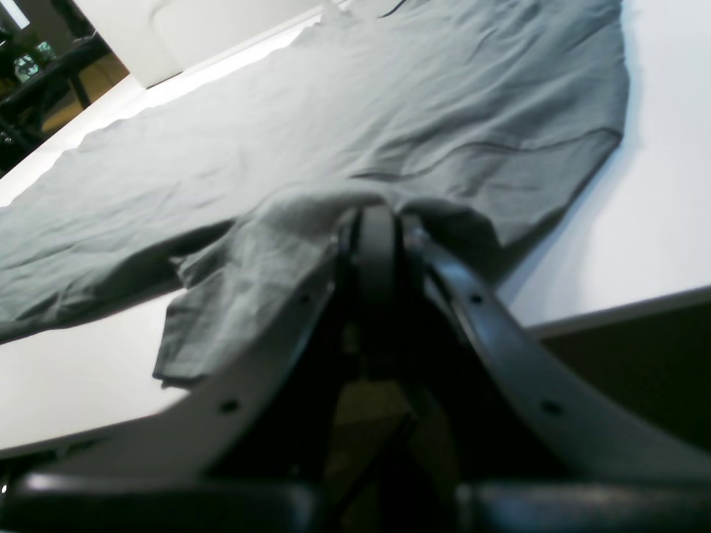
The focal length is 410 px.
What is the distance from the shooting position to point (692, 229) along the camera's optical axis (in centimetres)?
13.7

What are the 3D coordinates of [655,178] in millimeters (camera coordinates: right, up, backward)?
(126, 37, -160)

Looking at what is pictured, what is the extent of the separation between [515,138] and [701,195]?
0.082m

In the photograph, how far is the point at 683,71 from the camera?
0.203 metres

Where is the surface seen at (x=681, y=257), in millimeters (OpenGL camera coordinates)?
(113, 3, -132)

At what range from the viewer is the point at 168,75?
76.9 centimetres

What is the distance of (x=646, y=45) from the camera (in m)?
0.235

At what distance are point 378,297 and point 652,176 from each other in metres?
0.145

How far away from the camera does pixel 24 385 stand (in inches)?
9.48

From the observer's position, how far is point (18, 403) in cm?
23.3

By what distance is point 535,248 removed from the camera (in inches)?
6.17

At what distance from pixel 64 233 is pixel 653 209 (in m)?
0.447

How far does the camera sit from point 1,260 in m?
0.424

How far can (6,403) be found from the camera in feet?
0.778

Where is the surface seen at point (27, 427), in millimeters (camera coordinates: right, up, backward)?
(-165, -81, -215)
